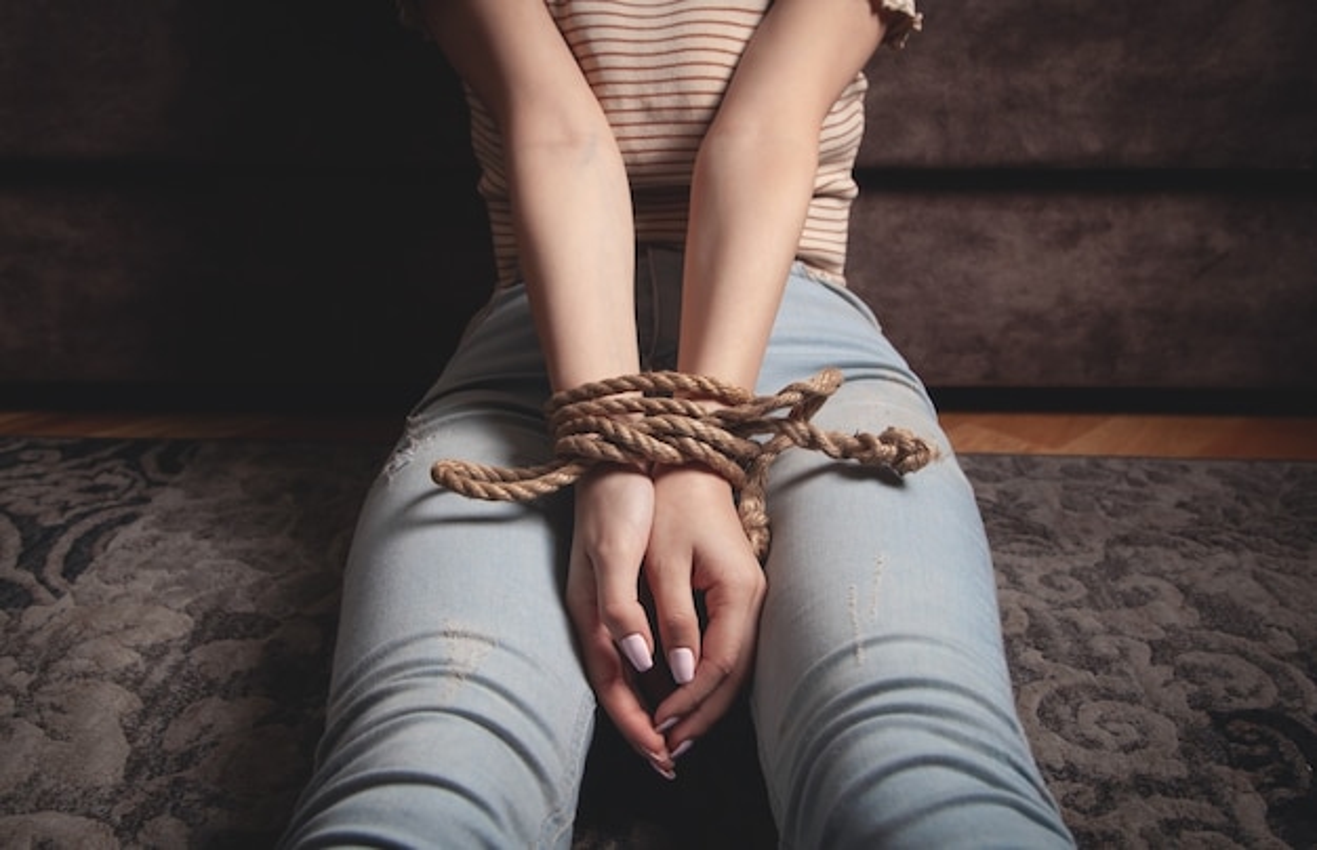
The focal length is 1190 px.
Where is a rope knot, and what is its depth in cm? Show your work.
Position in the image: (684, 436)
Edge pixels: (432, 470), (924, 440)
Size in pixels = sqrt((924 - 432)^2 + (470 - 440)^2) = 493 px
True size: about 29.0 cm
Distance from the camera = focal length * true size / size in pixels = 1190 * 29.0 / 493 = 70.0 cm
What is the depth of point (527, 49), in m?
0.817
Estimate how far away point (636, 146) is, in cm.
87.0
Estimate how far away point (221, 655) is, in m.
0.933
